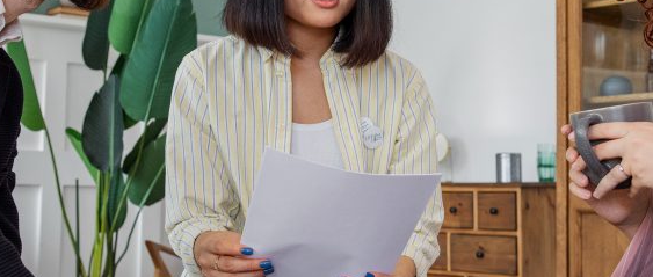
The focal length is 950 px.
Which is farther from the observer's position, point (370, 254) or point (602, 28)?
point (602, 28)

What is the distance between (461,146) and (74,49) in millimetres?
1965

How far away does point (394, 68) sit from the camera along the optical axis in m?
1.74

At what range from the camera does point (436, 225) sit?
5.45ft

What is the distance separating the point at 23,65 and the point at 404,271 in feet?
7.65

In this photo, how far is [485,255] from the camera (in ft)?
13.0

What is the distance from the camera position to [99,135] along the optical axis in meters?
3.52

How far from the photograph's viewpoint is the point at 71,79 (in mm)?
4419

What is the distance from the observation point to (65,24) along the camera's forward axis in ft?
14.1

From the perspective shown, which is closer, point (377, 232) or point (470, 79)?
point (377, 232)

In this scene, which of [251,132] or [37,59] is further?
[37,59]

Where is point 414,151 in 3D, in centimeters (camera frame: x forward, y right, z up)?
(168, 15, -2)

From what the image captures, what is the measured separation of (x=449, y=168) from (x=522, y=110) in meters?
0.55

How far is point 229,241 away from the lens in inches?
56.0

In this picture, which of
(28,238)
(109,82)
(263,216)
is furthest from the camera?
(28,238)

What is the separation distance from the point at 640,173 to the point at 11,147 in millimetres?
894

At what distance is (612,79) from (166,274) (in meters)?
1.97

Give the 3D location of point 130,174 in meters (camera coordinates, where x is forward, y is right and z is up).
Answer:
(3.58, -0.74, -0.13)

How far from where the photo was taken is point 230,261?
1.40 m

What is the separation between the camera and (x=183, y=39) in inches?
136

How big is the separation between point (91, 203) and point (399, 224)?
3.37 m

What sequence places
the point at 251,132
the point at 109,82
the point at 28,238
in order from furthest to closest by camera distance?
the point at 28,238 > the point at 109,82 > the point at 251,132

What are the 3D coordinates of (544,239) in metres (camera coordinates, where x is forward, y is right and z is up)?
(3.78, 0.85, -0.39)
